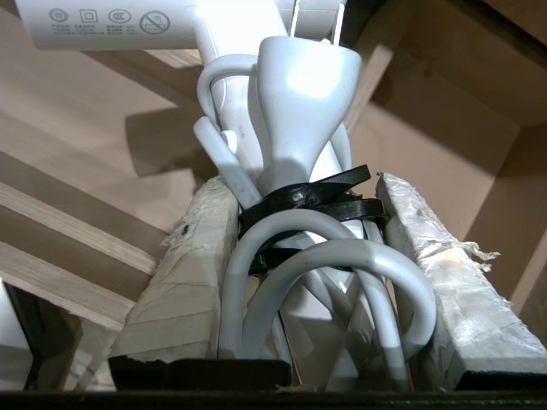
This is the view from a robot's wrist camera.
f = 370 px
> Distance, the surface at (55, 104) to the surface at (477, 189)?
Around 54 centimetres
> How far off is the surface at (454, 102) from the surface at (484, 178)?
Around 11 centimetres
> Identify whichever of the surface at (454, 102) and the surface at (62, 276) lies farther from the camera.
The surface at (454, 102)
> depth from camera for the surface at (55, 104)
Around 42 centimetres
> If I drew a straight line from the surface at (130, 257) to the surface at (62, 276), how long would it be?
Around 8 centimetres
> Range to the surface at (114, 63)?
Around 42 centimetres
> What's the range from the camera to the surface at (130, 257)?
Around 34 centimetres
